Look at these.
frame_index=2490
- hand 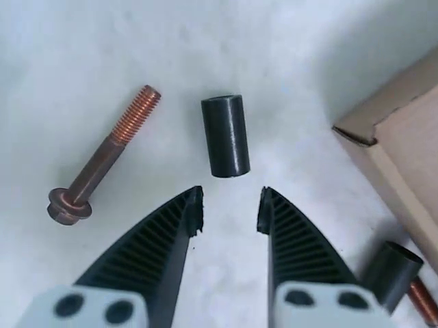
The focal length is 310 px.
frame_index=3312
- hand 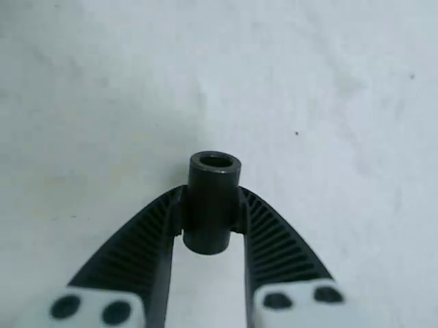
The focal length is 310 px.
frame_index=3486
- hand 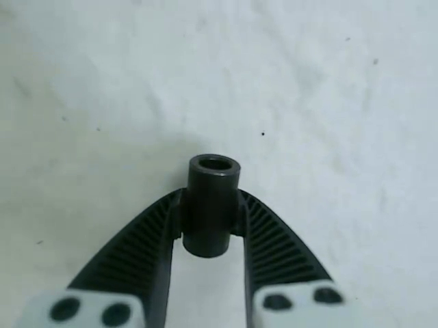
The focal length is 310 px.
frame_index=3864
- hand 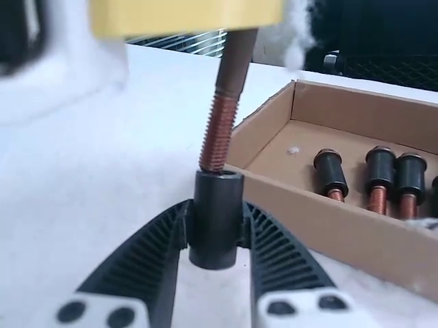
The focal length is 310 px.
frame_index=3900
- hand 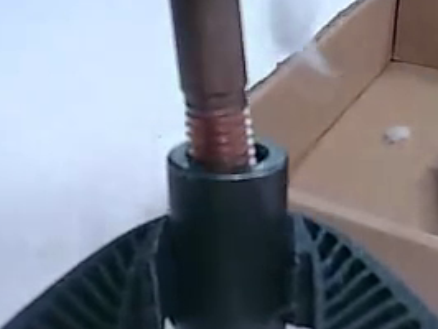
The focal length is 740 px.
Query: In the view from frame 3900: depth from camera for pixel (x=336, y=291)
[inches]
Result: ~4.2 inches
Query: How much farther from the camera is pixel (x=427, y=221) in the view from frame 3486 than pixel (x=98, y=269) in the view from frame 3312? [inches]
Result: 2.0 inches
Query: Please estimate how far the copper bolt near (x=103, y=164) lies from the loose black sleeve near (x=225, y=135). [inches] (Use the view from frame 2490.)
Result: ~2.5 inches
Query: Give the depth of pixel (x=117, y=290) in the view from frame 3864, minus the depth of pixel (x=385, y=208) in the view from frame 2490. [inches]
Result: -3.1 inches
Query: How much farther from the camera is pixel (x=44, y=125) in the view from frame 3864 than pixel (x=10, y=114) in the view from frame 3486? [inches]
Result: 9.0 inches
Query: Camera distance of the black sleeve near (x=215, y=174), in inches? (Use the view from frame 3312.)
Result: ~4.4 inches
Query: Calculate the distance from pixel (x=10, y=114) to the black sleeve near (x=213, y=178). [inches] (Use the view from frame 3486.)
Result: ~3.4 inches
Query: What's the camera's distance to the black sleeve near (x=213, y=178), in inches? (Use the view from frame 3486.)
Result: ~4.3 inches
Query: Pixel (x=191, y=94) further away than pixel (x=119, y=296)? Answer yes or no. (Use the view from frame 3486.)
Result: yes
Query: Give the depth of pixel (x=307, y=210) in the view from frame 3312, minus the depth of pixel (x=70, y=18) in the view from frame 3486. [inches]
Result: 0.9 inches
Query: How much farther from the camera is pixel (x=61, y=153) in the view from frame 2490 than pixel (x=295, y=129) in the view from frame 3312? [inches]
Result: 1.1 inches
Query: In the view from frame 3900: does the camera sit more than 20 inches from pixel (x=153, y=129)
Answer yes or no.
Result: no
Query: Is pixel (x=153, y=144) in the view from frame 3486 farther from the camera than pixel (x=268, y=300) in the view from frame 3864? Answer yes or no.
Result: yes
